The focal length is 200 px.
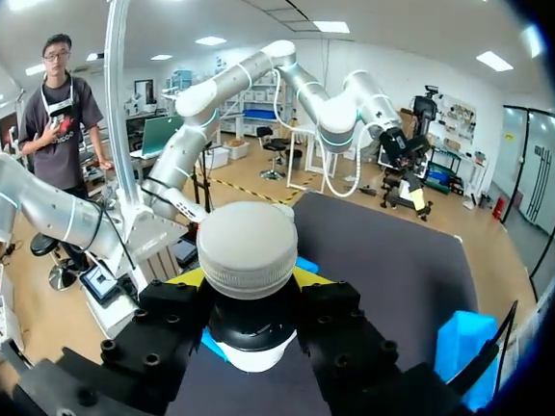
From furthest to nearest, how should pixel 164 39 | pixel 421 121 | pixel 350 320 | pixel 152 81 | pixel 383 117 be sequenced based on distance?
pixel 152 81 → pixel 164 39 → pixel 421 121 → pixel 383 117 → pixel 350 320

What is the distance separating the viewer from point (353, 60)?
3.256m

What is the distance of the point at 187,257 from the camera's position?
91.1 centimetres

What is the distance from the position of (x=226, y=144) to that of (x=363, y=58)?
3400 millimetres

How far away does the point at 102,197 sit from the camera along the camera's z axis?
1.267 feet

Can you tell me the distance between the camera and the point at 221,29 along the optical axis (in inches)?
113.14

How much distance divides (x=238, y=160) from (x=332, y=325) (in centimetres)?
321.9

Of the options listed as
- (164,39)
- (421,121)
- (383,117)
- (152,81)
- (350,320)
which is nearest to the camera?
(350,320)

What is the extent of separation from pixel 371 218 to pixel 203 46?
18.494 feet

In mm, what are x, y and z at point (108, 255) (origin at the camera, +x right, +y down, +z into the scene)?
(-436, 136, 387)

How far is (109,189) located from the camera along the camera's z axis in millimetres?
393

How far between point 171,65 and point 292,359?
7.003 meters

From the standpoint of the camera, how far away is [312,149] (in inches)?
117.37

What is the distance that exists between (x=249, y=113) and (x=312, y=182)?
101.83 inches

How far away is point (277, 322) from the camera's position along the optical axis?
0.297 ft

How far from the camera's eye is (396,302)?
0.362m

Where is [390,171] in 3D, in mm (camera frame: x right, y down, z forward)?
(1965, -583, 3091)

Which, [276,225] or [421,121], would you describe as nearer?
[276,225]

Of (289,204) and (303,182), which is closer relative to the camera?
(289,204)

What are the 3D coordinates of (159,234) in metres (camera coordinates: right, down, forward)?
(-0.323, 0.079, 0.494)

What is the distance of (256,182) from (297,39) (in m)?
3.766

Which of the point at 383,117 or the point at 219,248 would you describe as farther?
the point at 383,117

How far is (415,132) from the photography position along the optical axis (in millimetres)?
2057
